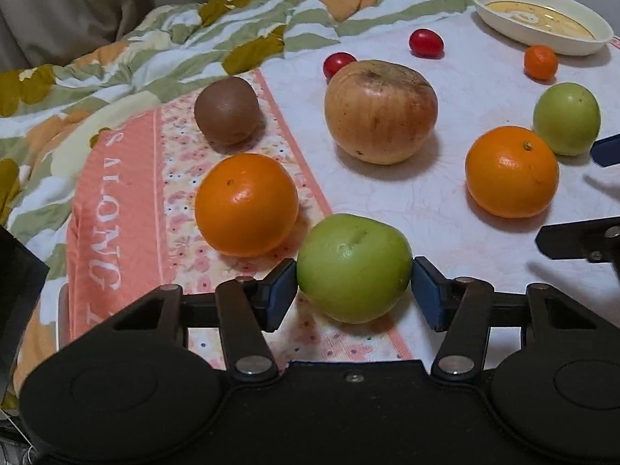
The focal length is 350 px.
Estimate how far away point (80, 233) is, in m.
0.18
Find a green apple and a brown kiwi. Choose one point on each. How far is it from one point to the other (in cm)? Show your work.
Green apple: at (355, 263), depth ~ 13.4 cm
Brown kiwi: at (227, 111), depth ~ 23.8 cm
Gap in the image plane ~ 12.9 cm
Depth gap = 23.8 - 13.4 = 10.4 cm
Straight-line distance = sqrt(gap in the image plane**2 + depth gap**2) = sqrt(12.9**2 + 10.4**2) = 16.6 cm
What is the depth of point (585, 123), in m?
0.20
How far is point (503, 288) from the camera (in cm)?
16.8
